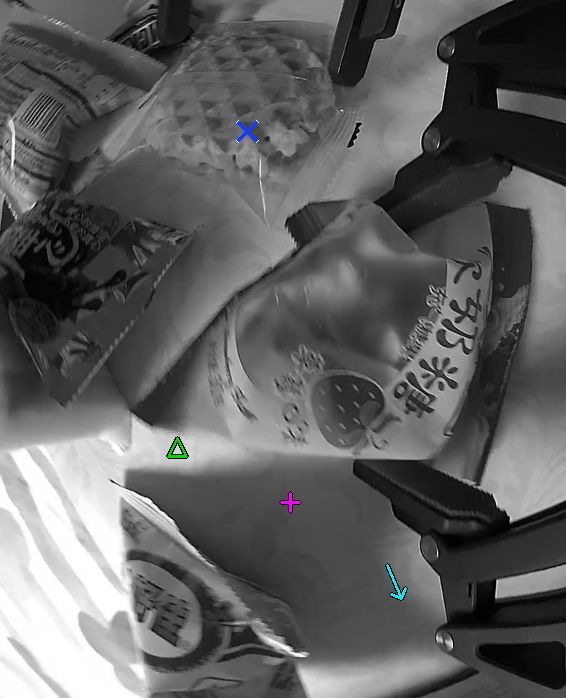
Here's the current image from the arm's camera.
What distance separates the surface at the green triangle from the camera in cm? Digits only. 14.3
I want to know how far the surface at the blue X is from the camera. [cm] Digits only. 11.2
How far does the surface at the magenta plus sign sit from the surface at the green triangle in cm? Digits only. 5.4
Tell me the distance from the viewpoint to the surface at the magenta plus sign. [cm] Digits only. 12.9
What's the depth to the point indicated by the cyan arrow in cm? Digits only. 11.5
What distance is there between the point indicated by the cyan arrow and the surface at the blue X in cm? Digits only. 19.7
